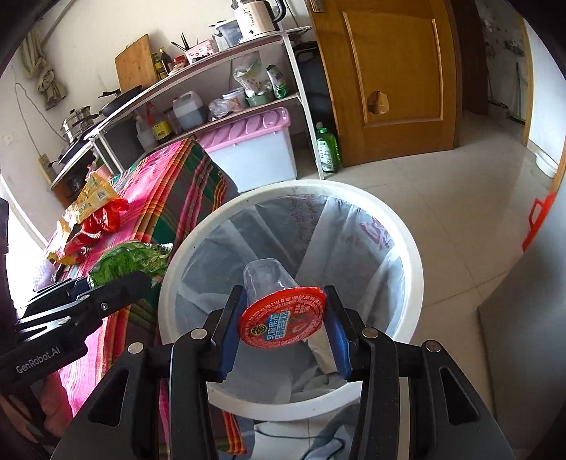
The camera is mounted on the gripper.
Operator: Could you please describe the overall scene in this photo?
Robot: This looks like a home kitchen or utility area with a tiled floor, a wooden door and a metal shelf holding bottles and kitchen items. In the middle is a round white bin lined with a translucent plastic bag, next to a table covered with a colourful striped cloth. Some snack packets and a green crinkly packet are on the table.
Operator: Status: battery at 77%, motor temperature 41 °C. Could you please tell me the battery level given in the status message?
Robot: 77%
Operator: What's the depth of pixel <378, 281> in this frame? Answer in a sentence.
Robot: As far as I can tell, pixel <378, 281> is 0.21 m from the camera.
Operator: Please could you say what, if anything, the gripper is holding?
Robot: It is holding a small clear plastic cup with a red printed lid.
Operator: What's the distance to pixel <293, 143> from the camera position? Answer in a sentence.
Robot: As far as I can tell, pixel <293, 143> is 1.29 m from the camera.
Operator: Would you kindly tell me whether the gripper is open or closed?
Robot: Partly closed, around an object
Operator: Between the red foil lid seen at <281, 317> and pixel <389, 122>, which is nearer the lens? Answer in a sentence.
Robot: Of pixel <389, 122> and the red foil lid seen at <281, 317>, the lower depth value goes to the red foil lid seen at <281, 317>.
